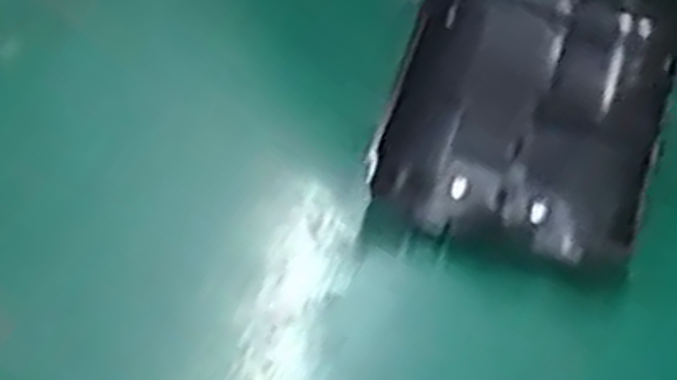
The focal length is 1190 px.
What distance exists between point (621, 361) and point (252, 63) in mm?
147

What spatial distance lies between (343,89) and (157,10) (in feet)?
0.212

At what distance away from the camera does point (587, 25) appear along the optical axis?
325mm

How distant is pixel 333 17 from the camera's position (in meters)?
0.373

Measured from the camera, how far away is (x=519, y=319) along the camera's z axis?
0.326 meters

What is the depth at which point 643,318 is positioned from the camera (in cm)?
31.6

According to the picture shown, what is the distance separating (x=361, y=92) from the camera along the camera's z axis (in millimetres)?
371

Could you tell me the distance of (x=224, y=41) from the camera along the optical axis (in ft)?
1.235

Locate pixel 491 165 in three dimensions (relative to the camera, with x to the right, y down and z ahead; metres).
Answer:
(0.039, -0.006, 0.309)

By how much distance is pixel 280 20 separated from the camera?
37.5 cm

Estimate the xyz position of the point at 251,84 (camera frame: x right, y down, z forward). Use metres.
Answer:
(-0.028, -0.033, 0.376)

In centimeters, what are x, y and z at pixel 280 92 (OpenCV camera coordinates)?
(-1.8, -3.1, 37.5)

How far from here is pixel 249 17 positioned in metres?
0.375

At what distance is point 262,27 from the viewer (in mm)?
375
